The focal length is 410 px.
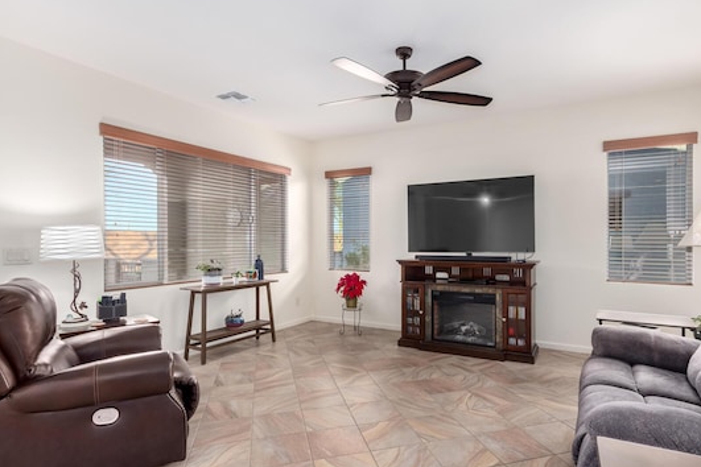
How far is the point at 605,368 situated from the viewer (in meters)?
2.15

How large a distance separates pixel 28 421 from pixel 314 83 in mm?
2997

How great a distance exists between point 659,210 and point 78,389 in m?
4.60

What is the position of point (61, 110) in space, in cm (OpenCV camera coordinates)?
(-222, -95, 333)

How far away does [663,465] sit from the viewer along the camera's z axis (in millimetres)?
1033

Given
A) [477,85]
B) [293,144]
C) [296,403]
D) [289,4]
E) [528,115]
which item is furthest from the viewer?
[293,144]

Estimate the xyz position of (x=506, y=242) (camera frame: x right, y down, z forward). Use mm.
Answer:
(1648, 90, 4201)

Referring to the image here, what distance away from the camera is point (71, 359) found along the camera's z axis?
241cm

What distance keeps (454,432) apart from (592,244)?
259 centimetres

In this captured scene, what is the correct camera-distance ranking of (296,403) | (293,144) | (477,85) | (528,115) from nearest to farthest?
1. (296,403)
2. (477,85)
3. (528,115)
4. (293,144)

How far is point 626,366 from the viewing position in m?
2.27

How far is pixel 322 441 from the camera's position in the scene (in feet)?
7.90

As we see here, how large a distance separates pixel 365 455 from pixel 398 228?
3.22 m

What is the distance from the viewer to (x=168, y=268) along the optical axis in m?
4.13

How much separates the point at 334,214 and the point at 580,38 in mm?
3643

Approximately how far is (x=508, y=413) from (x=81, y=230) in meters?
3.19

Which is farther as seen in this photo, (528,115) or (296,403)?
(528,115)

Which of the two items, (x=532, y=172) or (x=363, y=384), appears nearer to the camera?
(x=363, y=384)

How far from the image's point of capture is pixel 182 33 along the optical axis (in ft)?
9.36

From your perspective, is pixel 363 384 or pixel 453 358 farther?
pixel 453 358

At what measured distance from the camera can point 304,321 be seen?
5.69 metres

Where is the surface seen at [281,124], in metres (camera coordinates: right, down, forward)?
(-0.81, -1.31, 5.00)

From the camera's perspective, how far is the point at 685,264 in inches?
141
